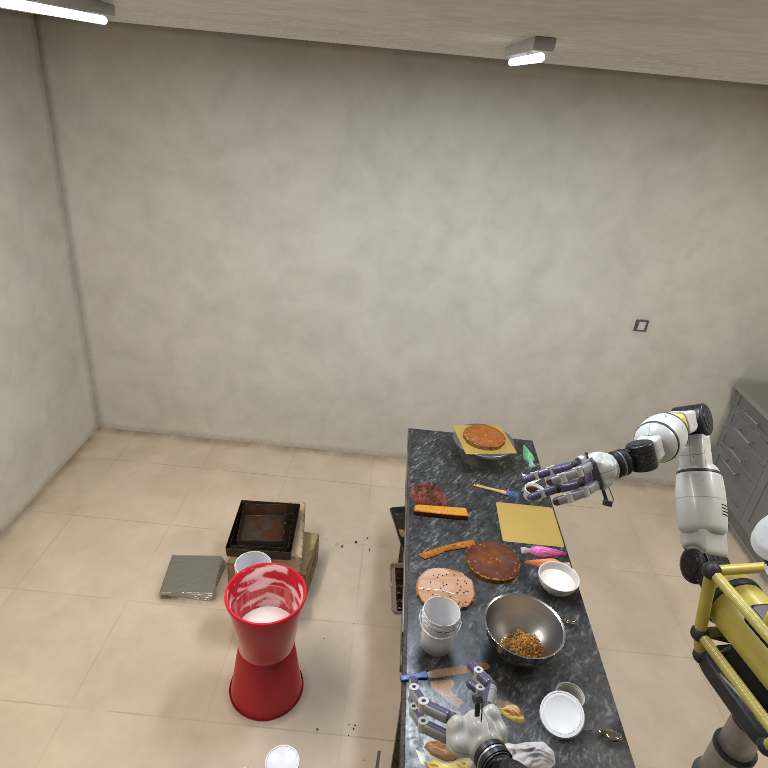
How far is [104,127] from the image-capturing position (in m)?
3.57

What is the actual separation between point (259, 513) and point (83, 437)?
1.83 meters

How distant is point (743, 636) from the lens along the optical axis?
175.1cm

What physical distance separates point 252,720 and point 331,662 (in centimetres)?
45.1

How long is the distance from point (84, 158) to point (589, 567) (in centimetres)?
398.6

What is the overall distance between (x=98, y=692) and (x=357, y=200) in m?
2.94

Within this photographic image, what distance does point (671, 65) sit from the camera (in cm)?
238.2

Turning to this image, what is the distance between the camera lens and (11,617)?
299.5cm

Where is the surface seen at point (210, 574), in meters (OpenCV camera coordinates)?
(-0.957, 1.051, 3.293)

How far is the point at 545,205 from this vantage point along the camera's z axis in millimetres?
3647

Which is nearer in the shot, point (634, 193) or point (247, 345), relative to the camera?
point (634, 193)

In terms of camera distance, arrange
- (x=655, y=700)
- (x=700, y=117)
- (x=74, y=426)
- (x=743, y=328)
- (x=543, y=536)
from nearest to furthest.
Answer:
(x=543, y=536) → (x=655, y=700) → (x=700, y=117) → (x=743, y=328) → (x=74, y=426)

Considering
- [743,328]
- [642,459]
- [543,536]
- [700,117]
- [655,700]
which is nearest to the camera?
[642,459]

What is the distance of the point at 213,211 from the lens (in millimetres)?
3766

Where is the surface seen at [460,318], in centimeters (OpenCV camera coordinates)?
(51.4, -44.0, 400.8)

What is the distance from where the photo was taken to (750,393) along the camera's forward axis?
395.1 cm

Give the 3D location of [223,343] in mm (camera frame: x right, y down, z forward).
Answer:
(-1124, -284, 4182)

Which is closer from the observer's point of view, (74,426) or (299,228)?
(299,228)

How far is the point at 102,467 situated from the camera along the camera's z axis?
4.13 meters

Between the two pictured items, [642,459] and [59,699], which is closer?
[642,459]

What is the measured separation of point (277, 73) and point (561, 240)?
195.3cm

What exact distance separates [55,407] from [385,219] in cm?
248.6

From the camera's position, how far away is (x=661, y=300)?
3.88m
